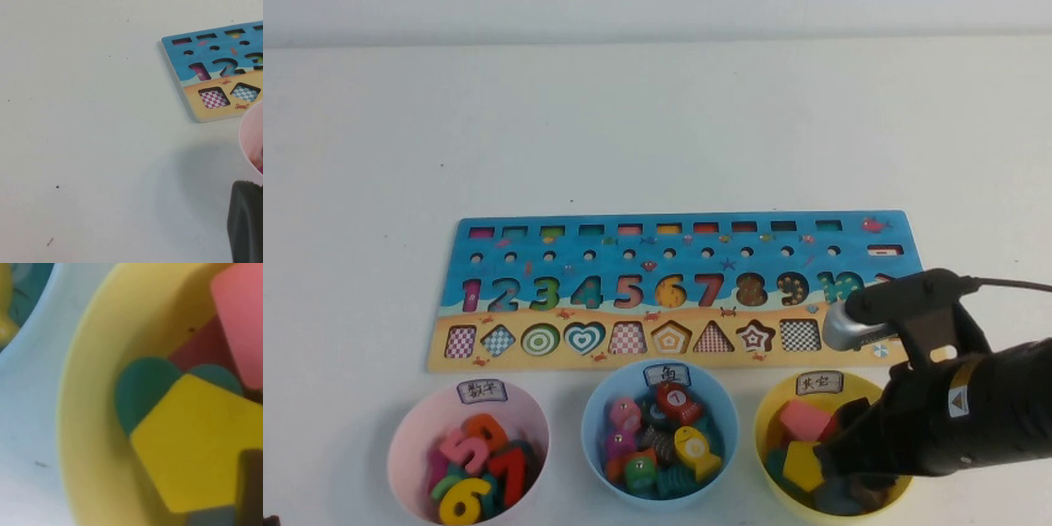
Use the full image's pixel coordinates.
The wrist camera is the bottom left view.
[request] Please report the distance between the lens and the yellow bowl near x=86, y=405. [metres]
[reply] It's about 0.152 metres away.
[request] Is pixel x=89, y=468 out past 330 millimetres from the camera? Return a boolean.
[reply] false
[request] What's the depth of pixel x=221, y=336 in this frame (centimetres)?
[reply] Roughly 16.6 centimetres from the viewpoint.
